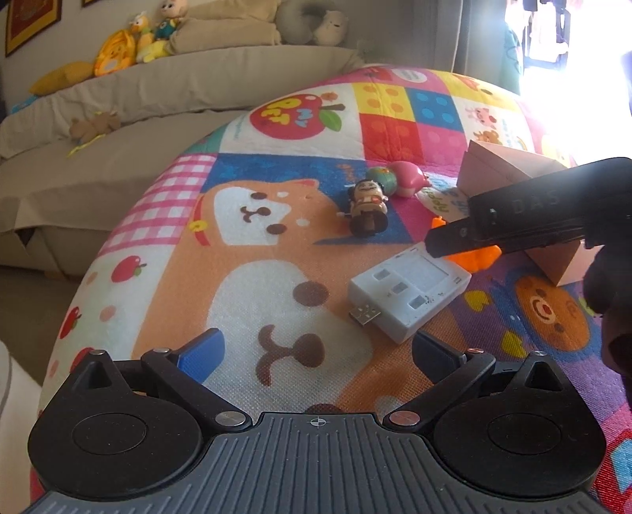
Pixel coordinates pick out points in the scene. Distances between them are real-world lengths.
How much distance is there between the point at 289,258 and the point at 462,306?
12.9 cm

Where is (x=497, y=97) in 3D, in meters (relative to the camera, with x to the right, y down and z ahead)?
(0.394, -0.355, 0.483)

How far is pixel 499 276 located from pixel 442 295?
86 millimetres

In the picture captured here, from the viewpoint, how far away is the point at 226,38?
89.4 centimetres

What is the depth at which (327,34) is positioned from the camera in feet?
3.101

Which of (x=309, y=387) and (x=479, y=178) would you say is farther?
(x=479, y=178)

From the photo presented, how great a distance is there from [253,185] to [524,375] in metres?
0.296

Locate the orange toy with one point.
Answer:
(476, 257)

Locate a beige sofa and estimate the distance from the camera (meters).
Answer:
(157, 103), 0.991 meters

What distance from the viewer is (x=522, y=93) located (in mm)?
1090

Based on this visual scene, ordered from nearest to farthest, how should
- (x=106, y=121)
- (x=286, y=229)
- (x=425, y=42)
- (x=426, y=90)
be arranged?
1. (x=286, y=229)
2. (x=426, y=90)
3. (x=425, y=42)
4. (x=106, y=121)

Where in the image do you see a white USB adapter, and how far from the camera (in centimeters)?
[410,290], 17.1 centimeters

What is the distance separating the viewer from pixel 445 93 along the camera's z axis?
465mm

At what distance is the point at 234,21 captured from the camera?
88.4cm

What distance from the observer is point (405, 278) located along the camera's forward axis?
0.589ft

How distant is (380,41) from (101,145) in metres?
1.235

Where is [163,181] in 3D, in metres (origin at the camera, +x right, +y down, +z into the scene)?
(-0.176, -0.091, 0.299)

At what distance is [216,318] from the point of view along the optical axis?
16.5 cm

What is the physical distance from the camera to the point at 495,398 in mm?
61

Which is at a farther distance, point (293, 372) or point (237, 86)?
point (237, 86)
